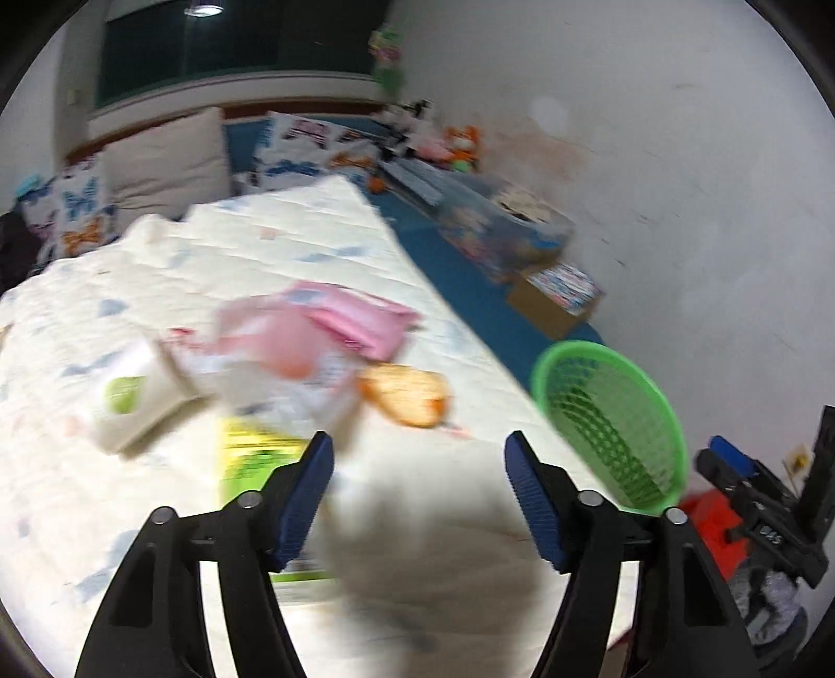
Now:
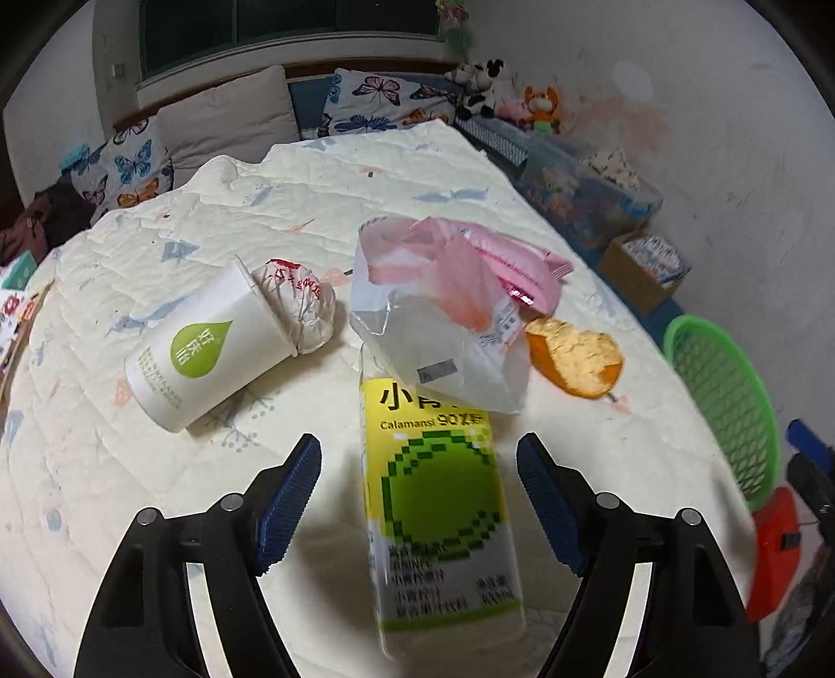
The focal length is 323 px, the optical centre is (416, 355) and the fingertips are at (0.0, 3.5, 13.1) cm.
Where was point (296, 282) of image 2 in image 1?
[190, 345]
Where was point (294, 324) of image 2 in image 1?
[187, 377]
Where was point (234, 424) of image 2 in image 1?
[153, 450]
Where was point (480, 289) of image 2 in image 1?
[301, 349]
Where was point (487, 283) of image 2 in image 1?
[309, 344]
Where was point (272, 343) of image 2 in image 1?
[171, 392]
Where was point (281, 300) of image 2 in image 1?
[178, 360]
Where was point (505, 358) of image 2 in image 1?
[328, 399]
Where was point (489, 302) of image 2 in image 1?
[310, 358]
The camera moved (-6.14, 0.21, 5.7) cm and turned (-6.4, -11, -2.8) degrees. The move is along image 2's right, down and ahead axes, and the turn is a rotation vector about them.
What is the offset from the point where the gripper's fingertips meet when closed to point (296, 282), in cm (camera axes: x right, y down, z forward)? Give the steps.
Match in image 1: (190, 345)
Lens distortion: too large to triangulate
Depth ~ 16.2 cm
Right of the camera ~ -6.4 cm
Down from the camera ~ -3.9 cm
Offset = (right, down, depth) - fingertips = (-6.4, -3.9, 16.2) - (0.0, 3.5, 13.1) = (-6.4, -7.4, 3.1) cm
Would closing now pinch that exact spot? no
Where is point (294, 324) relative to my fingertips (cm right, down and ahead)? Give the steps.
Match in image 1: (187, 377)
Lens distortion: too large to triangulate
Depth ~ 15.4 cm
Right of the camera ~ -6.2 cm
Down from the camera ~ -1.6 cm
Offset = (right, down, depth) - fingertips = (-6.2, -1.6, 15.4) - (0.0, 3.5, 13.1) = (-6.2, -5.1, 2.3) cm
Would closing now pinch that exact spot? no
